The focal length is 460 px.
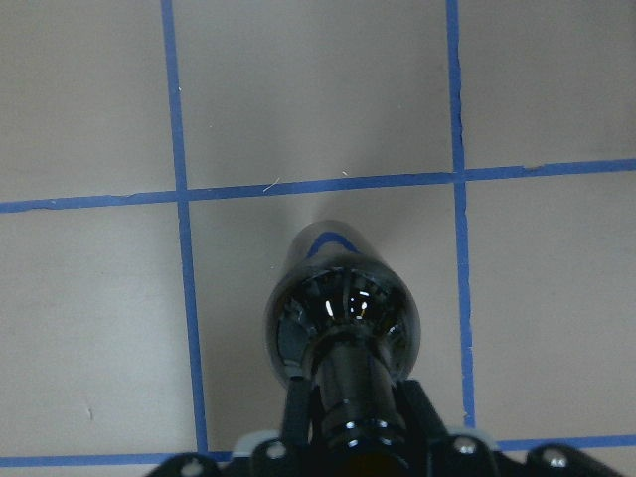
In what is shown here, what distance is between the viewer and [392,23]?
0.386 metres

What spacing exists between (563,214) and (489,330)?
11.7 cm

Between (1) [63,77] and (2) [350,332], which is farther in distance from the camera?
(1) [63,77]

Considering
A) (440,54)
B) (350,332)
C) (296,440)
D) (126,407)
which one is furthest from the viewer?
(126,407)

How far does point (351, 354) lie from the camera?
15.9cm

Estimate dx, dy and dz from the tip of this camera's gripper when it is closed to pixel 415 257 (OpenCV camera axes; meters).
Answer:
(0.069, -0.041, 0.238)

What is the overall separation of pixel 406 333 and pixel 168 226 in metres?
0.274

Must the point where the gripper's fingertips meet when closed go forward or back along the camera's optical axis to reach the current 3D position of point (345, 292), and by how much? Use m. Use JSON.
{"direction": "forward", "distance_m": 0.033}

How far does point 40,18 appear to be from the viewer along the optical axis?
40.1cm

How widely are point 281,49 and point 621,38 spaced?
28.3 cm

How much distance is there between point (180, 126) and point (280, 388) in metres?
0.248

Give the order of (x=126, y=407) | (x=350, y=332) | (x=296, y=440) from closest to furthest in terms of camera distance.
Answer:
1. (x=296, y=440)
2. (x=350, y=332)
3. (x=126, y=407)

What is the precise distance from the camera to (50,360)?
421mm

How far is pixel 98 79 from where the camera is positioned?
401mm

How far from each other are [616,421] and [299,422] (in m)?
0.393

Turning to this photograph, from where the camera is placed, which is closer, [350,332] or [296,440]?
[296,440]

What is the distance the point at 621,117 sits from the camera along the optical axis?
1.252 feet

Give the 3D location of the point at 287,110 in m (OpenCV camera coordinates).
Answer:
(-0.031, -0.107, 0.395)

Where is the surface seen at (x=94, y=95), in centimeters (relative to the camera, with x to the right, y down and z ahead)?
(-20.1, -12.3, 40.3)

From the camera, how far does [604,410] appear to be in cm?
39.8

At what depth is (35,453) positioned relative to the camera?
1.405 feet

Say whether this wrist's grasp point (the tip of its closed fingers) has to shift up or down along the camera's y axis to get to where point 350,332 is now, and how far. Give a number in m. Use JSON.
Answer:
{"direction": "up", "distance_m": 0.023}

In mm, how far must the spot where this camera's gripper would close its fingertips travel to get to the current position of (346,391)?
28

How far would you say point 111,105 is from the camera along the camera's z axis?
15.84 inches

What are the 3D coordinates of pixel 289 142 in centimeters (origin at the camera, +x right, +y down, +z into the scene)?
(-3.0, -8.0, 39.7)

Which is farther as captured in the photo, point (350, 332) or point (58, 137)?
point (58, 137)

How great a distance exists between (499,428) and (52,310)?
41.5cm
